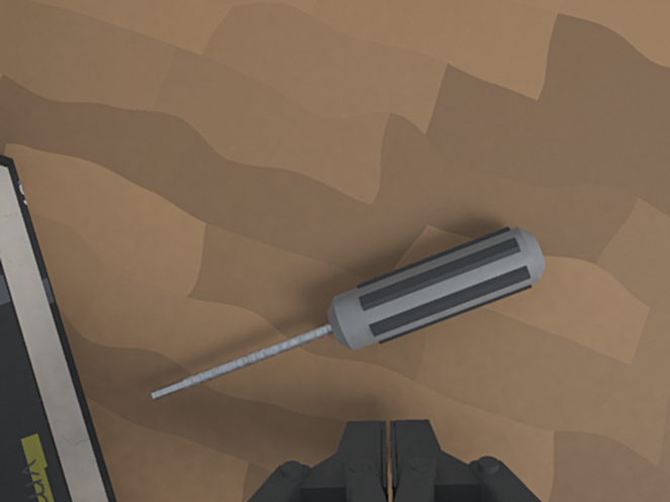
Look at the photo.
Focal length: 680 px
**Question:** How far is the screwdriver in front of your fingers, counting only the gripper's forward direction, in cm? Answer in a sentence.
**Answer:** That'd be 0.9cm.

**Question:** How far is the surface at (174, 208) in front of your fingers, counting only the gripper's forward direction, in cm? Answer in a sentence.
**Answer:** That'd be 4.2cm.

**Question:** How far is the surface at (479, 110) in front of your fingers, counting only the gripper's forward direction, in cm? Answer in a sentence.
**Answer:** That'd be 4.0cm.

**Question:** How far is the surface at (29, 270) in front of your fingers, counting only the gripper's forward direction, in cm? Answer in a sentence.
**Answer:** That'd be 3.6cm.

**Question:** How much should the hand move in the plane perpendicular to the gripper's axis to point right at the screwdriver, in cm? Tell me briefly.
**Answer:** Roughly 0.5cm to the right and 4.0cm up.

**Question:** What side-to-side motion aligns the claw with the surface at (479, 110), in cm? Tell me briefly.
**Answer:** Approximately 2.5cm to the right.

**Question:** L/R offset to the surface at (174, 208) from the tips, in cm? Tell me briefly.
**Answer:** Probably 6.3cm to the left.

